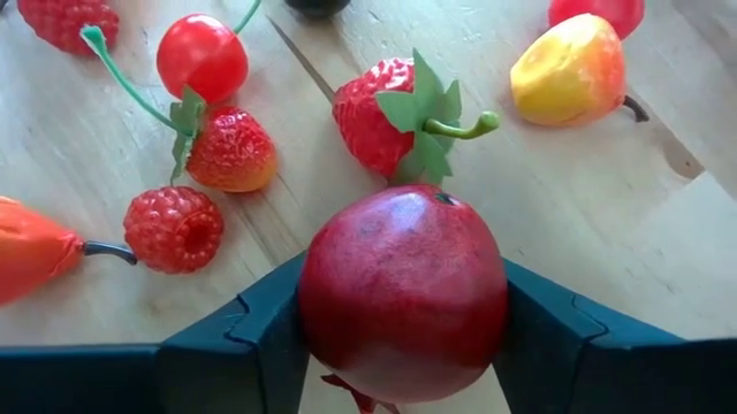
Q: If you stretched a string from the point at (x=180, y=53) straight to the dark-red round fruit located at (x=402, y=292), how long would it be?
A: About 8.8 cm.
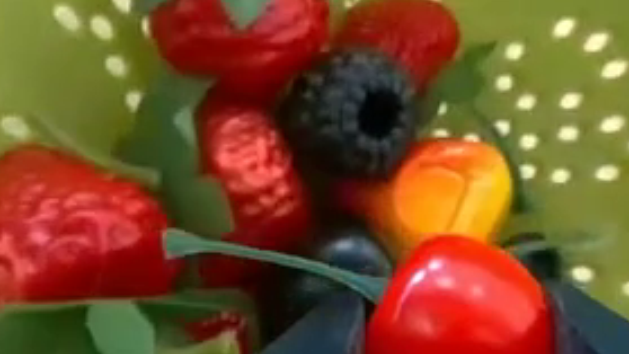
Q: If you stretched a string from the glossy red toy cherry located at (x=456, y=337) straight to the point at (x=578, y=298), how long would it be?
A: About 1.7 cm.
